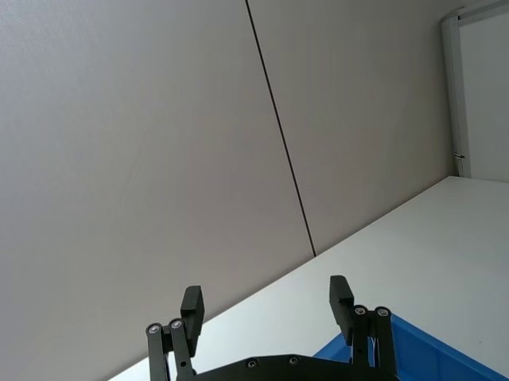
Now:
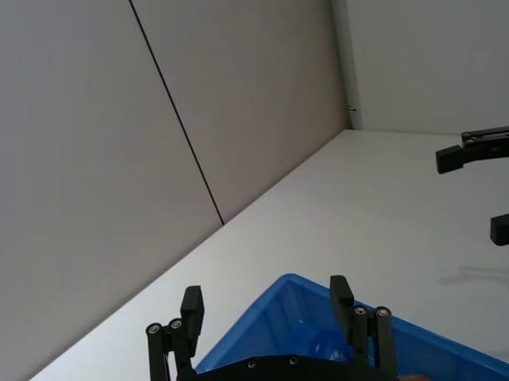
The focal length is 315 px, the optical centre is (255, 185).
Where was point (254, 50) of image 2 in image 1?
[361, 96]
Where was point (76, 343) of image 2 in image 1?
hidden
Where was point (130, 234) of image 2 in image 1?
[233, 251]
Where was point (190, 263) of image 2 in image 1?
[281, 287]
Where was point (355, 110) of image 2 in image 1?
[463, 157]
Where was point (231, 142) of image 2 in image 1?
[330, 179]
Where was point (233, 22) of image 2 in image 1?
[344, 71]
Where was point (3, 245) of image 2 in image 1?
[142, 243]
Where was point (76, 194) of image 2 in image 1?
[198, 210]
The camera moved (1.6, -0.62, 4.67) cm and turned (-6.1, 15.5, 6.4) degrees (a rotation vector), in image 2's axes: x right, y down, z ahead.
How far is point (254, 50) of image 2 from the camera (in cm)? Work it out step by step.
In image 1: (361, 96)
Lens distortion: small
Without the rotation = (361, 96) rotated by (6.1, -15.5, -6.4) degrees = (262, 57)
Disparity in x = 262 − 254 = 8 px, too small to triangulate
Estimated depth ≈ 55.5 cm
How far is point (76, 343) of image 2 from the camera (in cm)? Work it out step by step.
In image 1: hidden, so can't triangulate
Estimated depth ≈ 42.6 cm
